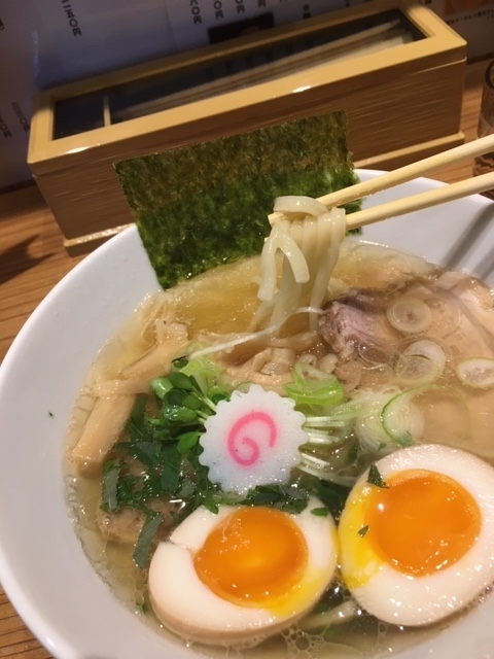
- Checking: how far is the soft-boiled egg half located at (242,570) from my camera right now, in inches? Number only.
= 9.8
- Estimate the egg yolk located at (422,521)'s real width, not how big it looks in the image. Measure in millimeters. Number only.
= 32
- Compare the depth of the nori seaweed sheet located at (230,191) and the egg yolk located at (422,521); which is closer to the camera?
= egg yolk
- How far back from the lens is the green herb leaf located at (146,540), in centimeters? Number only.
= 26.6
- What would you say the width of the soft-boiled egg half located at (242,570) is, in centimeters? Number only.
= 3.8
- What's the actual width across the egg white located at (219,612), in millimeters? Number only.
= 37
